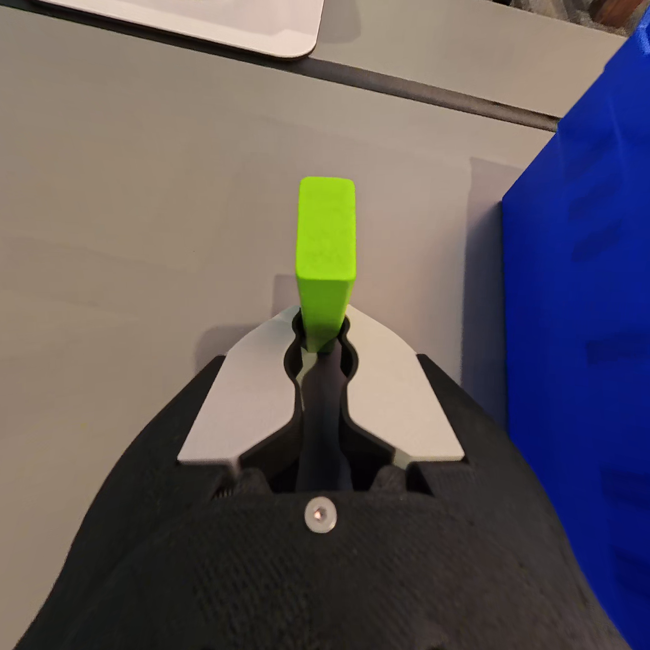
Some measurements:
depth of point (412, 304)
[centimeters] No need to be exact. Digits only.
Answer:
17
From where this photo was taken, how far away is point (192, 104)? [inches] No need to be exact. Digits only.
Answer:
8
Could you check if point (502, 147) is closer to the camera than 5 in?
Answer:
No
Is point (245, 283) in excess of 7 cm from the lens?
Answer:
Yes
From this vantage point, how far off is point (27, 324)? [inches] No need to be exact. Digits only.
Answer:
5
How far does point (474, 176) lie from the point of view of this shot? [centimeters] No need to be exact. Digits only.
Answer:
21
